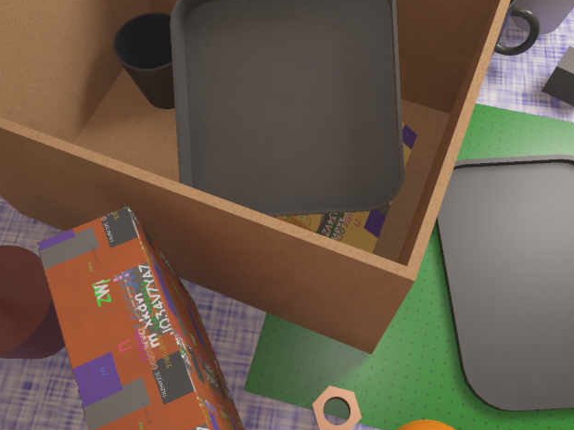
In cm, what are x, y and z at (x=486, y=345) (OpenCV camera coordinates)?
(18.9, 12.4, 48.8)

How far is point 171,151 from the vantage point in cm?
59.5

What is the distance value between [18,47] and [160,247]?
227 millimetres

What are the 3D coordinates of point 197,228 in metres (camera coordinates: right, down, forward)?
(-0.063, 0.010, 0.369)

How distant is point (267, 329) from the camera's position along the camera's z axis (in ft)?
1.66

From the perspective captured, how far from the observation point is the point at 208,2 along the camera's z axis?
45.2 centimetres

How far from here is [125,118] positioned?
61.8 cm

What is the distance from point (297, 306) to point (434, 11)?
0.30m

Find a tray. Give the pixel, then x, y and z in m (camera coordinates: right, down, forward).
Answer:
(544, 287), at (0.255, 0.072, 0.510)

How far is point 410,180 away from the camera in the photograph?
56.8 cm

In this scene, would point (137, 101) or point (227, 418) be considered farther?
point (137, 101)

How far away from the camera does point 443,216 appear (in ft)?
1.80

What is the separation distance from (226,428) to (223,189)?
0.20 meters

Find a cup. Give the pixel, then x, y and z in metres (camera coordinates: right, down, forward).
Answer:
(148, 52), at (-0.159, -0.187, 0.612)

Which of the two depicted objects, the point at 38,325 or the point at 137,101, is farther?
the point at 137,101

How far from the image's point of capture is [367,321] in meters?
0.40

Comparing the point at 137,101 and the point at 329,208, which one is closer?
the point at 329,208

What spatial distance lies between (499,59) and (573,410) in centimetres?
40.6

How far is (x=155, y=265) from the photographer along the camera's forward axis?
1.120 ft

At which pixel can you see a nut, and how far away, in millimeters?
[350,405], 453 millimeters
